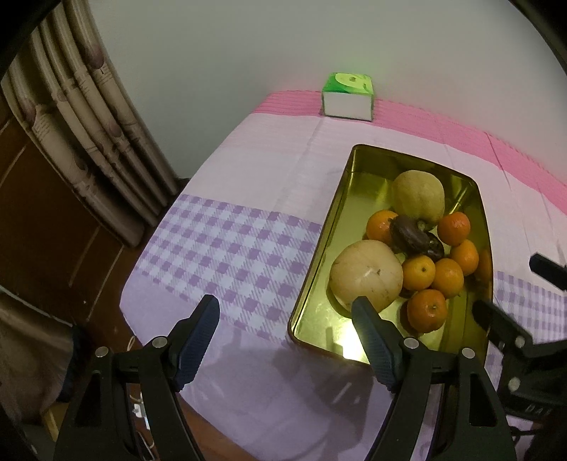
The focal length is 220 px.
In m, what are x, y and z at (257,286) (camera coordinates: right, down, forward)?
(-0.027, 0.046, 0.216)

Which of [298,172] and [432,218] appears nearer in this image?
[432,218]

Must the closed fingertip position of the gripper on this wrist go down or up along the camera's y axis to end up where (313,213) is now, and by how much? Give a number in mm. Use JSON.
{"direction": "up", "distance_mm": 66}

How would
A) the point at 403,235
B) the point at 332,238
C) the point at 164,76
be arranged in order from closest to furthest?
the point at 403,235 < the point at 332,238 < the point at 164,76

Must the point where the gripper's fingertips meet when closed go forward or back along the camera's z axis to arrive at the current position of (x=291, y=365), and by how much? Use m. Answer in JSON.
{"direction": "forward", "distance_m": 0.040}

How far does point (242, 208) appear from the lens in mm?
271

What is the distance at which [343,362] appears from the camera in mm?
166

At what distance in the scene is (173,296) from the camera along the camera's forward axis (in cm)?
22.2

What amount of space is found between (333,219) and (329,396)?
0.543 ft

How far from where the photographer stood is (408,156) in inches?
8.63

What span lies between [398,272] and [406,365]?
11.2cm

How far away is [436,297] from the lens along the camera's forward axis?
15.0cm

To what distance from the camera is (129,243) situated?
0.847 m

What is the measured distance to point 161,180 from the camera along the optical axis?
91.6 centimetres

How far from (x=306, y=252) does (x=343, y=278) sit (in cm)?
6.9

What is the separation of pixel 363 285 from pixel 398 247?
0.163ft

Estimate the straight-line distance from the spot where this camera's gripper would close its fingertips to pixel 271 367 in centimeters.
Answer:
9.0

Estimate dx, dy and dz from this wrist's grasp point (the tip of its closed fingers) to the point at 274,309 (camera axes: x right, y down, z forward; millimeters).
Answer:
(-9, 30, 71)

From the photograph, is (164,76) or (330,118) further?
(164,76)

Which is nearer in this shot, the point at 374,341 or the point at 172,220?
the point at 374,341

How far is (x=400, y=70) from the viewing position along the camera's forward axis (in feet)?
1.026

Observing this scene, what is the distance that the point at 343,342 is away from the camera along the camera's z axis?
17.5cm

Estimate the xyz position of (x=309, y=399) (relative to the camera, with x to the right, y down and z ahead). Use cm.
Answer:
(2.2, 13.7, 15.1)

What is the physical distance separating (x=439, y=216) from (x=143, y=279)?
0.354 metres

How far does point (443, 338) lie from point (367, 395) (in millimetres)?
93

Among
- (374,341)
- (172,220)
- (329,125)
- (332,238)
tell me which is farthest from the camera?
(329,125)

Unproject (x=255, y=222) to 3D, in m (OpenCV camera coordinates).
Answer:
(-0.034, -0.022, 0.257)
